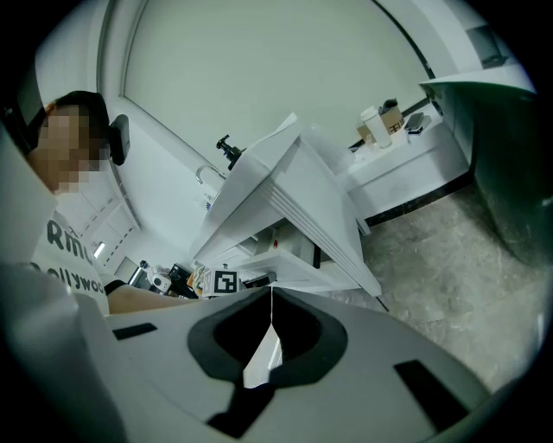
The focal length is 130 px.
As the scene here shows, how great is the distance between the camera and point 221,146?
1.090ft

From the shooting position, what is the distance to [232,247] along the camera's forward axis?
1.650ft

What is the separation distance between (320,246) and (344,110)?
0.73 m

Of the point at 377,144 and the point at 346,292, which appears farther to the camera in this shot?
the point at 346,292

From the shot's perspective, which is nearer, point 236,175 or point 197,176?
point 236,175

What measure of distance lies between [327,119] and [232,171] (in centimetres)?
72.1

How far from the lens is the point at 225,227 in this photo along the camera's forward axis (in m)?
0.38

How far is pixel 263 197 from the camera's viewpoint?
258 mm

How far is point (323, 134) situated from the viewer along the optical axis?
50.2 cm

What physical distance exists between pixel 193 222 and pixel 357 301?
180.3 centimetres

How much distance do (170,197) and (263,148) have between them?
1.61m

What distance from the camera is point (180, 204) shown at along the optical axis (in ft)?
4.25

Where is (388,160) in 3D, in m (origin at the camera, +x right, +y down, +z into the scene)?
(0.530, -0.296, 0.464)

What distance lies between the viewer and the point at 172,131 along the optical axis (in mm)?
811

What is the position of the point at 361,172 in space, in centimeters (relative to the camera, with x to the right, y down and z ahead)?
(43.0, -25.4, 55.9)

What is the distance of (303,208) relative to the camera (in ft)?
0.88

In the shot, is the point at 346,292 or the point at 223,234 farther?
the point at 346,292

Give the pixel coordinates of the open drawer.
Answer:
[289, 263]
